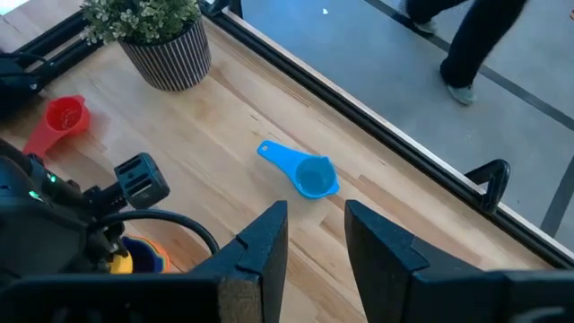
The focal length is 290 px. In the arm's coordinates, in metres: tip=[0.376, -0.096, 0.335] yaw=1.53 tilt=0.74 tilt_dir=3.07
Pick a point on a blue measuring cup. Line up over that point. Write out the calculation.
Blue measuring cup: at (308, 169)
Spot straight below the gripper: (294, 263)
Offset right in the picture ~ 0.021 m
Offset up in the picture ~ 0.139 m
Picture right, in the arm's axes = (cos(yaw), sin(yaw)) = (cos(1.53), sin(1.53)) = (0.041, 0.999)
Picture up, in the arm's axes = (-sin(yaw), cos(yaw)) = (-0.999, 0.041)
Move = offset right * picture right + offset up * picture up = 0.021 * (0.041, 0.999) + 0.139 * (-0.999, 0.041) = (-0.138, 0.027) m
New position = tip + move = (0.376, -0.096) + (-0.138, 0.027) = (0.238, -0.069) m
Length of the move = sqrt((-0.138)**2 + 0.027**2) = 0.141 m
Lined up before moving (within 0.02 m)? 0.141 >= 0.02, so no
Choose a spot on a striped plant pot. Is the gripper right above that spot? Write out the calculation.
Striped plant pot: at (172, 63)
Spot straight below the gripper: (294, 263)
Offset right in the picture ~ -0.193 m
Offset up in the picture ~ 0.288 m
Picture right, in the arm's axes = (cos(yaw), sin(yaw)) = (cos(1.53), sin(1.53)) = (0.041, 0.999)
Picture up, in the arm's axes = (-sin(yaw), cos(yaw)) = (-0.999, 0.041)
Move = offset right * picture right + offset up * picture up = -0.193 * (0.041, 0.999) + 0.288 * (-0.999, 0.041) = (-0.296, -0.181) m
New position = tip + move = (0.376, -0.096) + (-0.296, -0.181) = (0.080, -0.277) m
Length of the move = sqrt((-0.296)**2 + (-0.181)**2) = 0.347 m
Lined up (within 0.02 m)? 0.347 >= 0.02, so no
